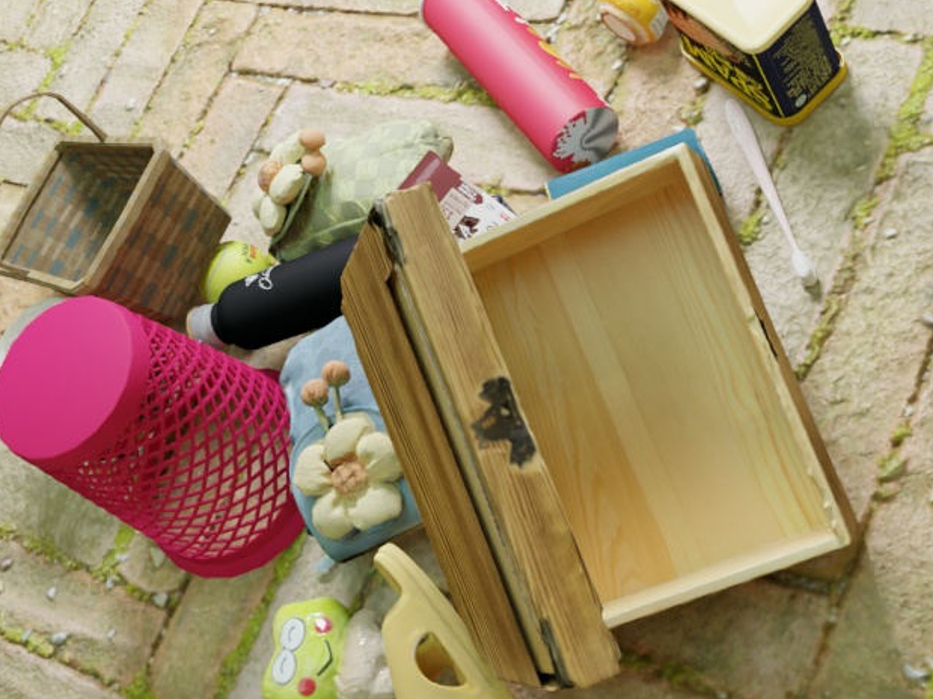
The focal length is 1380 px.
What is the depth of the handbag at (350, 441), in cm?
105.3
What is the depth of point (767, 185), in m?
1.046
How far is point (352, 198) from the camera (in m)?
1.111
